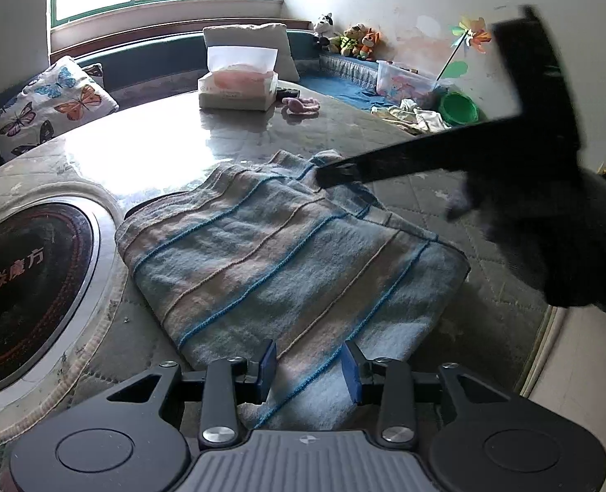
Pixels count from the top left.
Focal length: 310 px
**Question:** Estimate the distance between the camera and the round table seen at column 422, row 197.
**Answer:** Approx. 33.6cm.

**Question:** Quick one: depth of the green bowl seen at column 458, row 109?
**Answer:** Approx. 154.4cm.

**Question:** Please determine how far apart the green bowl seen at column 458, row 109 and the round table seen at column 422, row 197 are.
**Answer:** Approx. 164.0cm.

